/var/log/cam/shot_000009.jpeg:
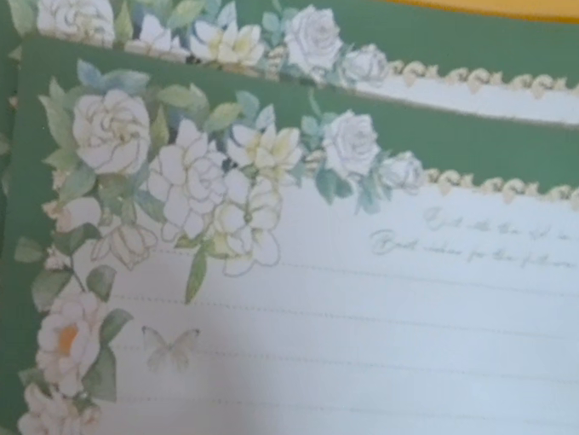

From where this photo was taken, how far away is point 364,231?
0.123 m

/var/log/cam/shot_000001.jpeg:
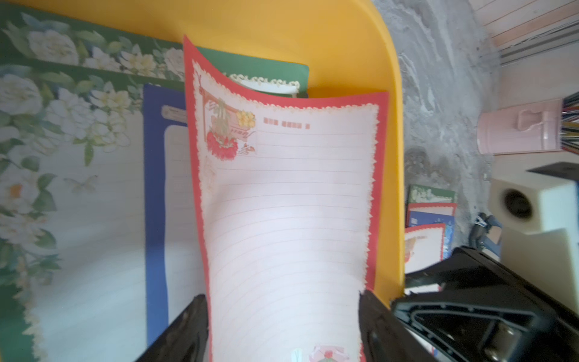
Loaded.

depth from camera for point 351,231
0.153 m

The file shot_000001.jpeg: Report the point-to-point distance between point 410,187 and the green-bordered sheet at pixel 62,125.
0.348 m

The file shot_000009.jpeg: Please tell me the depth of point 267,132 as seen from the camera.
0.116 m

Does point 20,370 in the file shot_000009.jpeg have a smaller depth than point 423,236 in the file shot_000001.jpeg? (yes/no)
Yes

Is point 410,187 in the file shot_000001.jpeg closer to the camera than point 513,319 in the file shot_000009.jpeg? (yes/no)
No

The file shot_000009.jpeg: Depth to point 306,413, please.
0.119 m

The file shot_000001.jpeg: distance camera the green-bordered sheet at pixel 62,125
0.096 m

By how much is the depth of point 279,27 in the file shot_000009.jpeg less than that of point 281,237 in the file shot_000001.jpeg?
0.037 m

